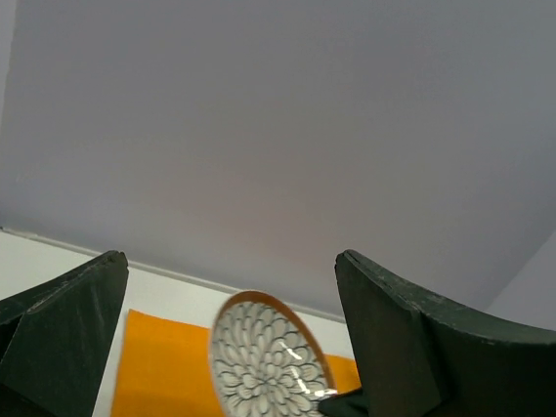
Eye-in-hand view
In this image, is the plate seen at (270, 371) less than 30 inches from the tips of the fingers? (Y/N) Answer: Y
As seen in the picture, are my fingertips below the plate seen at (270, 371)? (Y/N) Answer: N
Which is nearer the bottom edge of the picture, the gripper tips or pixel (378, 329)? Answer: pixel (378, 329)
